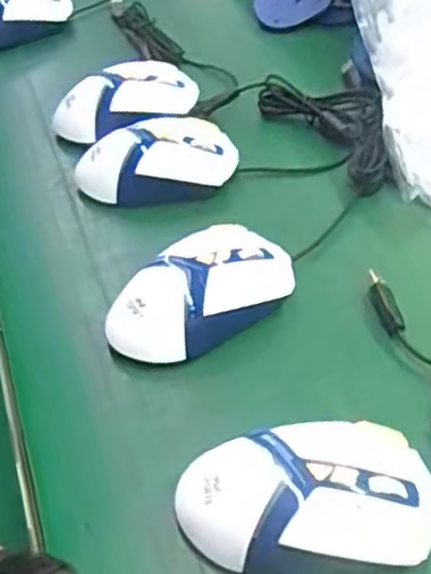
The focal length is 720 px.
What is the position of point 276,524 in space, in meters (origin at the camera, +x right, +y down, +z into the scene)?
(0.027, 0.106, 0.334)

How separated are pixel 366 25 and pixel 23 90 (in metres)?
0.351

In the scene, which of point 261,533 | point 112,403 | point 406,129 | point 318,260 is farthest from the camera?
point 406,129

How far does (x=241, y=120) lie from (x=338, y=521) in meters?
0.386

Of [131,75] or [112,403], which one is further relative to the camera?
[131,75]

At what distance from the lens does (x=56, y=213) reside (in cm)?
55.5

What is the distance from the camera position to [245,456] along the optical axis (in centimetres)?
35.7

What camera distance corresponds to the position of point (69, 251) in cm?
51.7

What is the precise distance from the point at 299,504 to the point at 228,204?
0.258m

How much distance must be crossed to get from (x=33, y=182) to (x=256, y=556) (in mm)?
363

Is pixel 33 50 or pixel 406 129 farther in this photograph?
pixel 33 50

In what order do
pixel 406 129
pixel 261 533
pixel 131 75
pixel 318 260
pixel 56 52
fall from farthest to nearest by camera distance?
1. pixel 56 52
2. pixel 131 75
3. pixel 406 129
4. pixel 318 260
5. pixel 261 533

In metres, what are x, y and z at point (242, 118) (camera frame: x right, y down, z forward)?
(0.023, -0.148, 0.627)

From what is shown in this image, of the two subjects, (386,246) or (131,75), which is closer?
(386,246)

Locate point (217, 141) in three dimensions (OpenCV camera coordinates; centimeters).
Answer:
(0.1, -11.3, 55.4)

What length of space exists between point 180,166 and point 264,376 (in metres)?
0.184

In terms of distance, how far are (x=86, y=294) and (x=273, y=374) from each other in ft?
0.447

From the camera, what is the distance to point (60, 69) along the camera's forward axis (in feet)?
2.420

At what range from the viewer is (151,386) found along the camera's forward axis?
438 mm

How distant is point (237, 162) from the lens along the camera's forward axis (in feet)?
1.831

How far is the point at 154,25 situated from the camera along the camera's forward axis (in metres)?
0.733

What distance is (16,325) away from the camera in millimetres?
487

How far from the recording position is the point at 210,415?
16.66 inches
